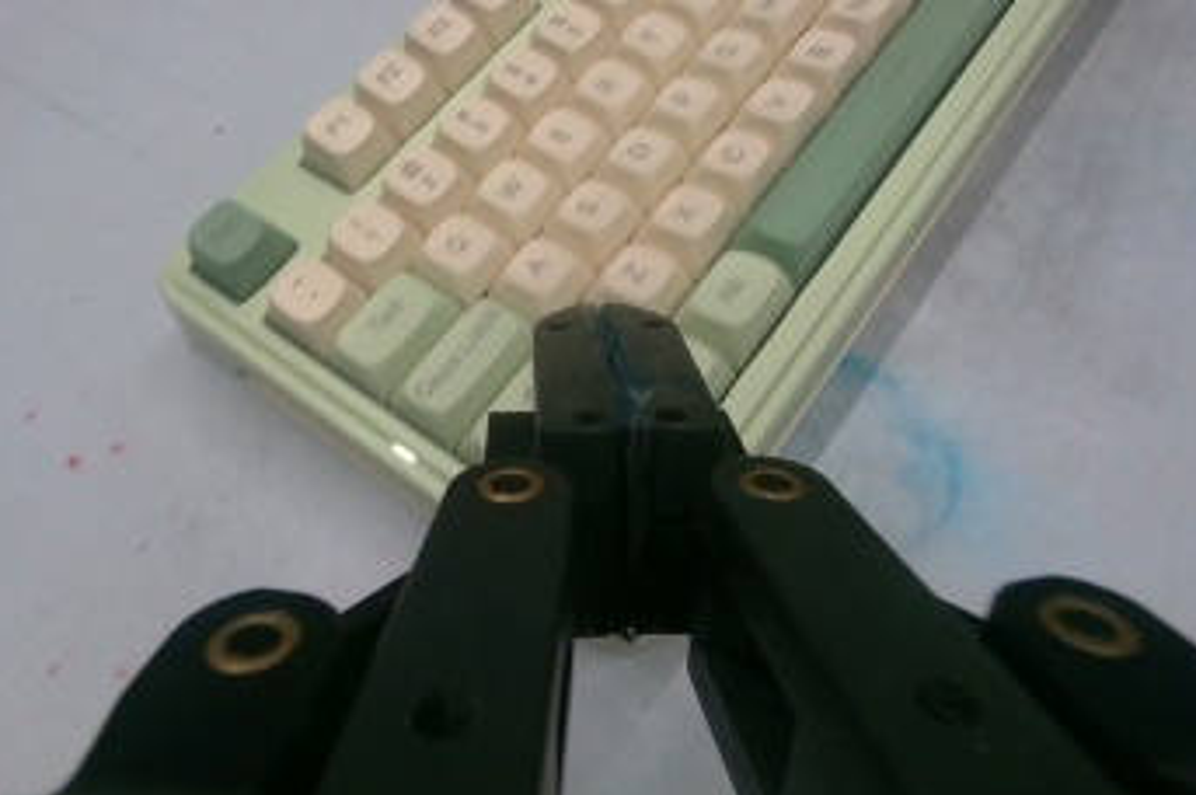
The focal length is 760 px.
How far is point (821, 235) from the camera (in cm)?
15.9
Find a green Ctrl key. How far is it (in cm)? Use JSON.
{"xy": [242, 249], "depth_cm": 17.0}
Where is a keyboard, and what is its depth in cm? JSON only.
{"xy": [688, 158], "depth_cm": 17.4}
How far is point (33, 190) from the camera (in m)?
0.251
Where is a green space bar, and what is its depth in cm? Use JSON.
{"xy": [789, 231], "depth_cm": 15.7}
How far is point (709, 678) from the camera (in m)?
0.082
